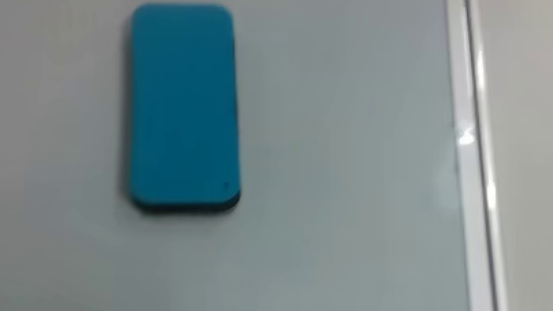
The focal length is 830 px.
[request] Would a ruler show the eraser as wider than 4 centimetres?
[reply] yes
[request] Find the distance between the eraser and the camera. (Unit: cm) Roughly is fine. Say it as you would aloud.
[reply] forty centimetres
